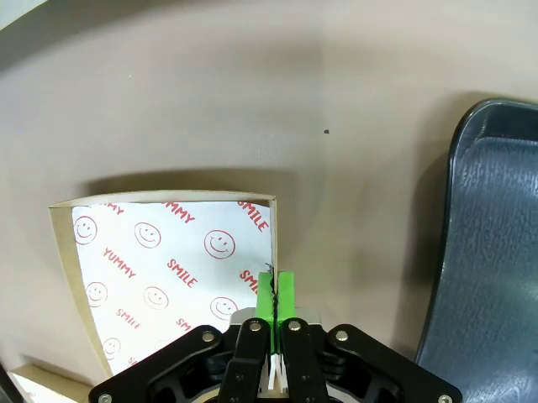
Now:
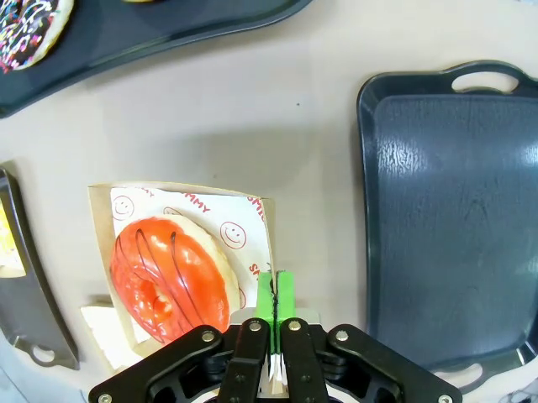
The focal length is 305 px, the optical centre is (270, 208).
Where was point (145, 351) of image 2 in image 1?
out of view
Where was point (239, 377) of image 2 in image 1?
on the gripper
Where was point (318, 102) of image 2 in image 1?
[365, 132]
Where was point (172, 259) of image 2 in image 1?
out of view
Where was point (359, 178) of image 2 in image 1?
[414, 270]
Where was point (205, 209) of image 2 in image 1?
moved
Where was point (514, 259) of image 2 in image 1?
out of view
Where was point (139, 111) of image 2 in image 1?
[51, 122]
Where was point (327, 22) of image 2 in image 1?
out of view
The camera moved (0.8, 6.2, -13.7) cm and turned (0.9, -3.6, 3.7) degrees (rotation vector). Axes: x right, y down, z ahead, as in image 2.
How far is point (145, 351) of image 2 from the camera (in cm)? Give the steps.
In image 1: out of view, so can't triangulate
Estimated depth ≈ 19.1 cm
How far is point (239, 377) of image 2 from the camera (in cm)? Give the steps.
In image 1: it moves with the camera, so can't triangulate
Estimated depth ≈ 7.7 cm
